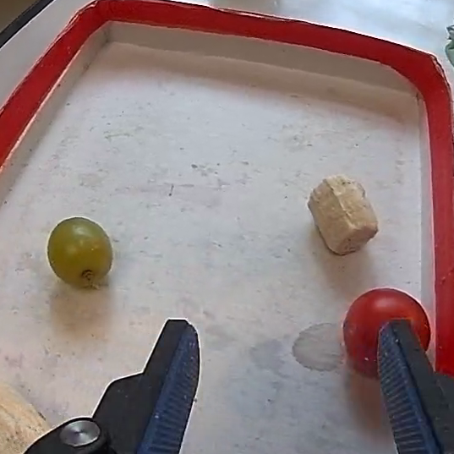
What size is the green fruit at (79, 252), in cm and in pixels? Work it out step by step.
Real span ~ 2.7 cm
Edges: (79, 217), (79, 287)
Apparent span = 287 - 217 = 70 px
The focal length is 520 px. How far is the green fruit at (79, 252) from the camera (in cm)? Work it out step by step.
Distance from the camera = focal length * real span / apparent span = 520 * 2.7 / 70 = 20.1 cm
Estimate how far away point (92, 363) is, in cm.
17.8
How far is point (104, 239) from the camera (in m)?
0.19
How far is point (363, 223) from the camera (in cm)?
20.8
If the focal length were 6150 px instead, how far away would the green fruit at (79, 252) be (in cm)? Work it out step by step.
Distance from the camera = focal length * real span / apparent span = 6150 * 2.7 / 70 = 237.2 cm
